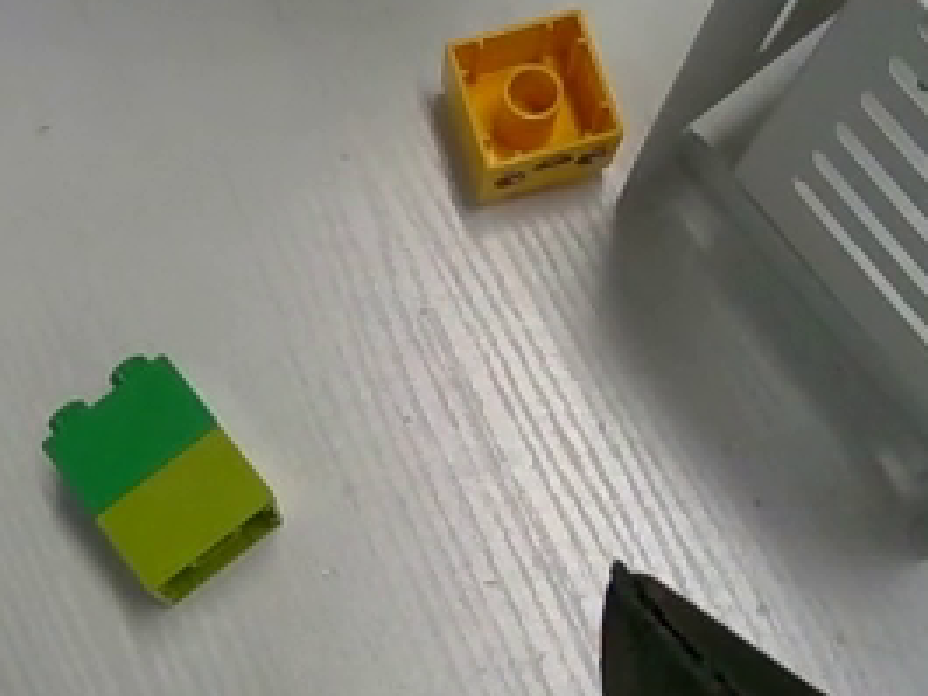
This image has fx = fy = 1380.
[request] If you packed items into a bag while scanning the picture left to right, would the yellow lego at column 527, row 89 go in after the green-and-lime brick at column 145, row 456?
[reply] yes
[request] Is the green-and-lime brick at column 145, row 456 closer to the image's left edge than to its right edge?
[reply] yes
